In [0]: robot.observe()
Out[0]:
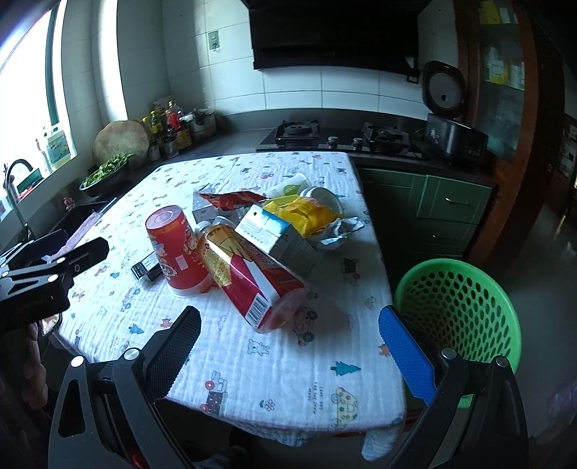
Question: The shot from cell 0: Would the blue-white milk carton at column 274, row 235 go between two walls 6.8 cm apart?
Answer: yep

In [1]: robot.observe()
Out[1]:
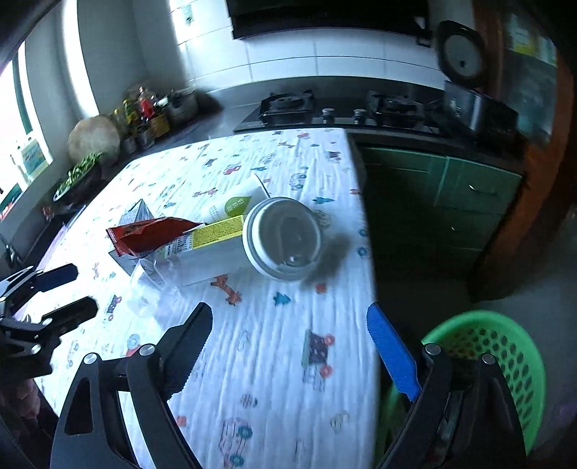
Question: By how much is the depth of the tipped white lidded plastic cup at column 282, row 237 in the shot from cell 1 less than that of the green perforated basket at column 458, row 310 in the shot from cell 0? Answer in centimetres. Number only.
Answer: 13.7

